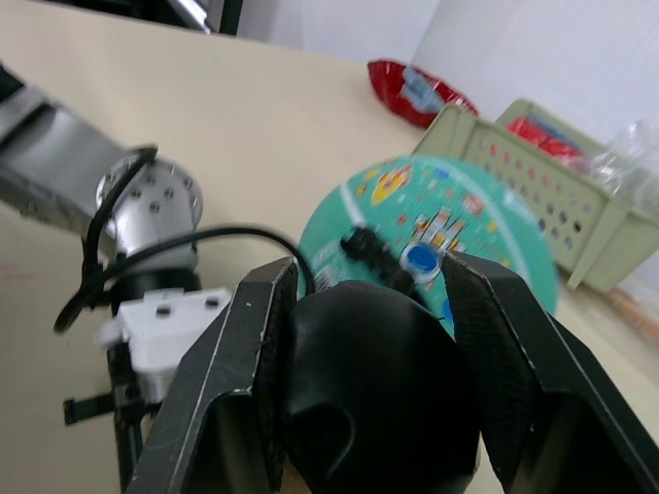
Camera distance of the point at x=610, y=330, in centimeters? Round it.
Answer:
46cm.
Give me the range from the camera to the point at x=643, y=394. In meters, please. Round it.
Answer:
0.40m.
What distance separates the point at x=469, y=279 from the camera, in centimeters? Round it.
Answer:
8cm.
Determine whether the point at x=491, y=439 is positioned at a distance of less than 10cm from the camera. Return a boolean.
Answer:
True
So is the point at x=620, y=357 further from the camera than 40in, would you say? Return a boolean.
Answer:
False
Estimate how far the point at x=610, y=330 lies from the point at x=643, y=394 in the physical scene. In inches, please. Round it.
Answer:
3in.
